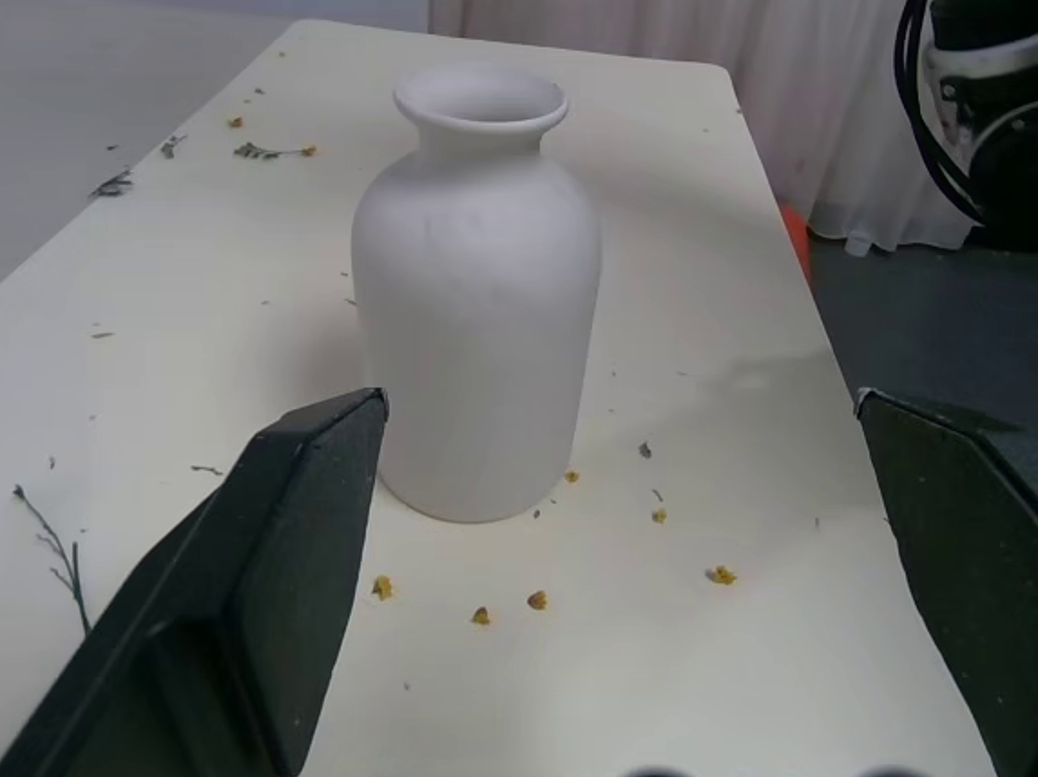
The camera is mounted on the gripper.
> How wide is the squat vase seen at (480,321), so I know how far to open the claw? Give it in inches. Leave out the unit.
2.8
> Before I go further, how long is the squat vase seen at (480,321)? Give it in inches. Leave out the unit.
5.6
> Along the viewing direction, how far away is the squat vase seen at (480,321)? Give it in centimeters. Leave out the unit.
19.2
